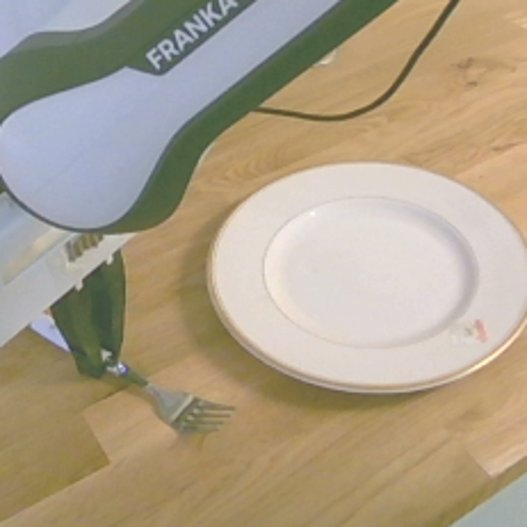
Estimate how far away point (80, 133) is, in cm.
35.7
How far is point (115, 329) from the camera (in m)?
0.63
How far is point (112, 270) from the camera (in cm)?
60.8
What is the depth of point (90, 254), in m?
0.57
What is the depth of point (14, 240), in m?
0.51
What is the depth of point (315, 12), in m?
0.32
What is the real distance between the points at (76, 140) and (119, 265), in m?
0.27
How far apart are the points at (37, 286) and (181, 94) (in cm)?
24.5
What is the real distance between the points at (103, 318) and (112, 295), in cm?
1.7
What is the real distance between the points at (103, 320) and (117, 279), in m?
0.03
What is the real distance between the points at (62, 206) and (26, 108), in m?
0.04
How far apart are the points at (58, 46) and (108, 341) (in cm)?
32.6
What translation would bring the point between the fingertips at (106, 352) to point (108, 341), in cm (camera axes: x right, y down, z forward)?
0.6, -1.3, -2.1
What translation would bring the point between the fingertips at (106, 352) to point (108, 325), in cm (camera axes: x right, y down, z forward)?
0.7, -2.5, -2.7
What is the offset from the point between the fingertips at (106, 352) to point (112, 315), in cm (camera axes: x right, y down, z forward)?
1.0, -3.1, -2.6
